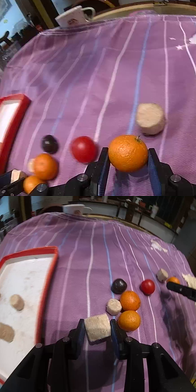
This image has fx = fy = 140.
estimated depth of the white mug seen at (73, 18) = 41.1 centimeters
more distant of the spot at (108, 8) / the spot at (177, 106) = the spot at (108, 8)
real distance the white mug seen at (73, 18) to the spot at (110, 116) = 38.9 centimeters
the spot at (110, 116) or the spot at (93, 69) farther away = the spot at (93, 69)
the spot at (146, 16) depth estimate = 36.2 centimeters
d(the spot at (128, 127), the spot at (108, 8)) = 163.7 centimeters
